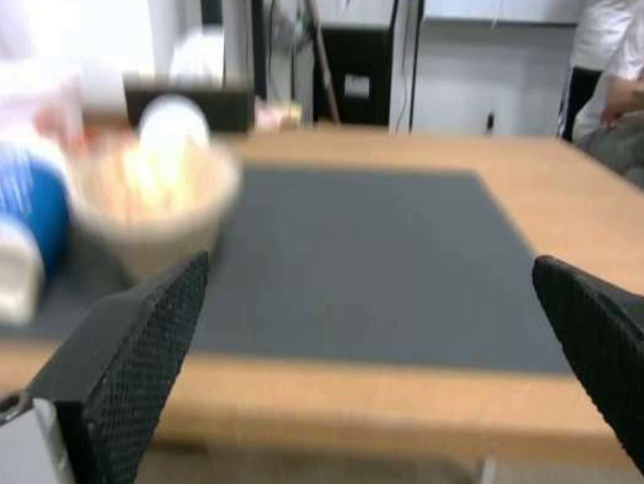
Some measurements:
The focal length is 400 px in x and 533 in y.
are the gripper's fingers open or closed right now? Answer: they're open, with a wide gap between them.
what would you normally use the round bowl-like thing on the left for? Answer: it's normally used for holding things like food or small items.
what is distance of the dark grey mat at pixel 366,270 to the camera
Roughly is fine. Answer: 0.37 m from the camera.
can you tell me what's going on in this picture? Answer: it's a blurry view of a wooden table with a dark grey mat, a round container and some other items on the left, seen between two black gripper fingers.
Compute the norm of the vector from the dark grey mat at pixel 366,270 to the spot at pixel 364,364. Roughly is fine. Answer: My estimate is 0.11 m.
